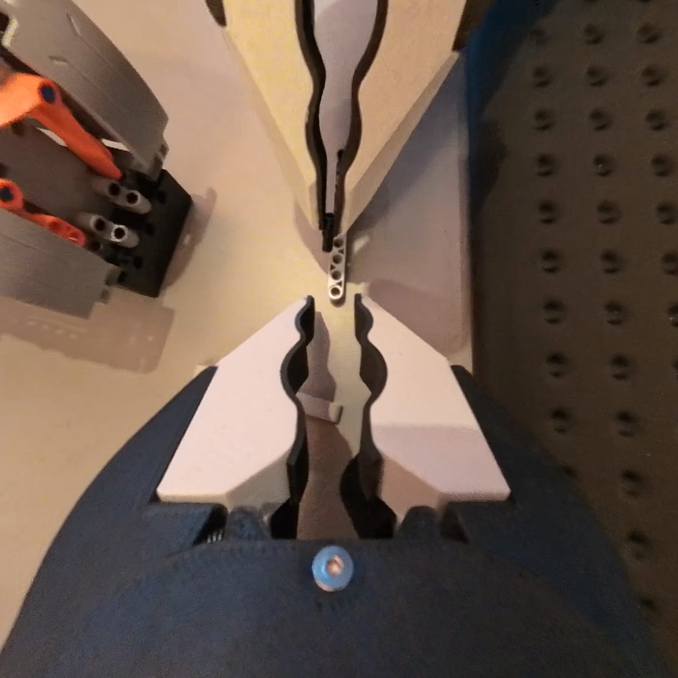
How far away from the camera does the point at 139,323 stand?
16.8cm

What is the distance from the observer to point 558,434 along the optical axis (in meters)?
0.131

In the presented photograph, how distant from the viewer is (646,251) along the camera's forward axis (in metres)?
0.138

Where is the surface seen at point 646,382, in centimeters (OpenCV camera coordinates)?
(11.9, 1.6, 13.2)

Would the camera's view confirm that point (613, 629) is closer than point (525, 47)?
Yes

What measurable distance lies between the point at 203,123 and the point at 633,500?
26.0 cm

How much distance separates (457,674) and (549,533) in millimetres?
29

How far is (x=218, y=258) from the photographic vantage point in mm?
170

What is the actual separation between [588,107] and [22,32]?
206mm

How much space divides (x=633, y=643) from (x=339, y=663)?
0.131 feet

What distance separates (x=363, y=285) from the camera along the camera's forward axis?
0.539 feet

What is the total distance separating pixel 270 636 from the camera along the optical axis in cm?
4.3

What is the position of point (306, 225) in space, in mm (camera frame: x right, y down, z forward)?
(-17, -58, 170)

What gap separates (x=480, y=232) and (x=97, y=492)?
0.163 m

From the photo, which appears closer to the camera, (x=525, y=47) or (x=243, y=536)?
(x=243, y=536)

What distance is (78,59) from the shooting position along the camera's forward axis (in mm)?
101

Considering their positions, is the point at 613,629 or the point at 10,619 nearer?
the point at 613,629

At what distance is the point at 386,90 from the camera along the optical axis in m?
0.091

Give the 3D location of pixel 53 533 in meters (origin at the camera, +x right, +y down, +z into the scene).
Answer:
(-0.134, 0.090, 0.157)

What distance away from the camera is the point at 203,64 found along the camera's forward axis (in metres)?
0.185

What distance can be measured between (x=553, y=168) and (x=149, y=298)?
198 mm
